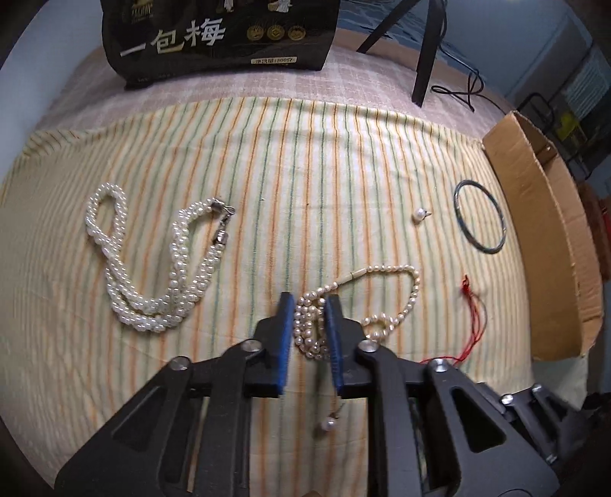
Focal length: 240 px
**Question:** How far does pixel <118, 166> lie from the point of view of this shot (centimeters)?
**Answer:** 12.6 centimeters

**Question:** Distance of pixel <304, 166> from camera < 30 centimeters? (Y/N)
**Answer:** Y

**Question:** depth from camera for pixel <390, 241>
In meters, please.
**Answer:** 0.140 meters

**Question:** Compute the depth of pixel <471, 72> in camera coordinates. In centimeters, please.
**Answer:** 40.3 centimeters

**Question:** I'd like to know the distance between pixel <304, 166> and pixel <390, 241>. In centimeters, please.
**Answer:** 7.3 centimeters

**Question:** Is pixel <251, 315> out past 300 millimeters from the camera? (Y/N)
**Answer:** N

